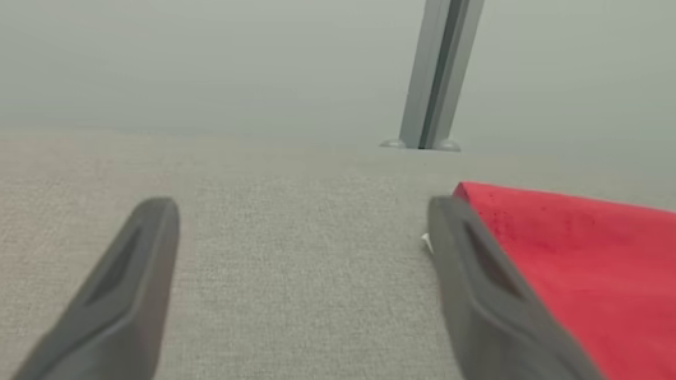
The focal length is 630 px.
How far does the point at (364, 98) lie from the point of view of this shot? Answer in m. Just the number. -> 0.779
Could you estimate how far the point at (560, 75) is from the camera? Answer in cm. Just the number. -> 79.5
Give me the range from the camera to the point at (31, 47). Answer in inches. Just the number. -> 27.6
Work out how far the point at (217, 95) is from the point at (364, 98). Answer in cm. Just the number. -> 18.1
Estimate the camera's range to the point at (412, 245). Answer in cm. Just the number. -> 35.4
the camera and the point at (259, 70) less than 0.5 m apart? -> no
